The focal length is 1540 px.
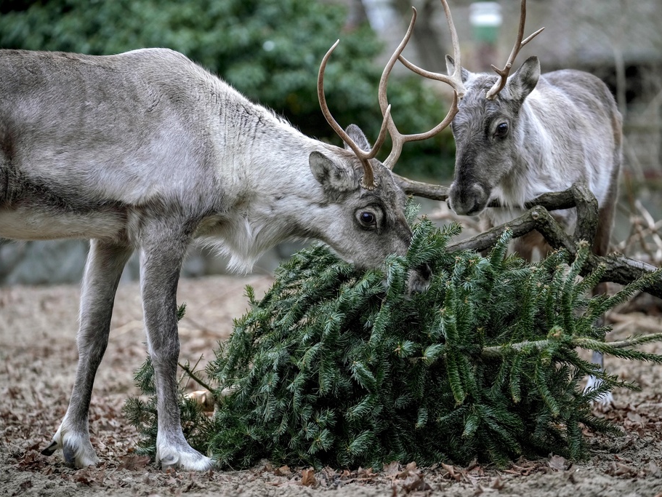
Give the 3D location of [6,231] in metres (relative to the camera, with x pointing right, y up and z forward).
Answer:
(-1.75, 0.09, 8.31)

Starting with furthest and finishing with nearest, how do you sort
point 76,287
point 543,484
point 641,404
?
1. point 76,287
2. point 641,404
3. point 543,484

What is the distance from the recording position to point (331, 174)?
333 inches

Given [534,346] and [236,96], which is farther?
[236,96]

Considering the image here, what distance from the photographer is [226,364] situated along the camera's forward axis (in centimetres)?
831

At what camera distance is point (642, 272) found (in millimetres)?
8319

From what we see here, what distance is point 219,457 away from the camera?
785cm

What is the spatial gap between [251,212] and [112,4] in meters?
12.8

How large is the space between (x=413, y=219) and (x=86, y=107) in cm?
197

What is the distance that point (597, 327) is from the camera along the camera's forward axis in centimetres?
758

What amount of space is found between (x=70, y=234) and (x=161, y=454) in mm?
1374

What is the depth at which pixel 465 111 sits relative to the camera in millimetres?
10374

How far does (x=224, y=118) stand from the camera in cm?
879

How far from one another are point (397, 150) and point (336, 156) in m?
0.43

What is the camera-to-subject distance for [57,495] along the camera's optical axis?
6.93m

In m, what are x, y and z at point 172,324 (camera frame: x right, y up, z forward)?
(-0.85, -0.41, 8.28)

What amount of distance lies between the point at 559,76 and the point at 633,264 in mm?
5353

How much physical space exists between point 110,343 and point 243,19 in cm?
737

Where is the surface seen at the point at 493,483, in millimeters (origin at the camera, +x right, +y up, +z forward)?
(703, -1019, 6685)

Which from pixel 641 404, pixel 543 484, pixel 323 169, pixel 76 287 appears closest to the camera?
pixel 543 484

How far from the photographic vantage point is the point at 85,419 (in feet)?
28.0

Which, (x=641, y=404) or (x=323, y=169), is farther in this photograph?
(x=641, y=404)

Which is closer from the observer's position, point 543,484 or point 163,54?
point 543,484
